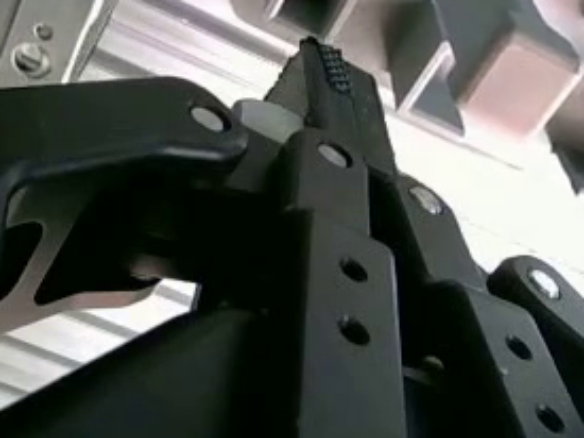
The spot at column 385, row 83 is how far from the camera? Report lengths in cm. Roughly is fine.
About 39 centimetres.
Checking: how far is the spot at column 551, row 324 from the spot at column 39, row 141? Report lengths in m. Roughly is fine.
About 0.07 metres.
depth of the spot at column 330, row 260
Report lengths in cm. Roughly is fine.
About 10 centimetres.
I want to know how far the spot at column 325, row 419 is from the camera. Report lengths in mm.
About 75 millimetres.
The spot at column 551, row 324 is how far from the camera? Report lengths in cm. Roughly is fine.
About 12 centimetres.
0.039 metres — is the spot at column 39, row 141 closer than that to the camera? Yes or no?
No.
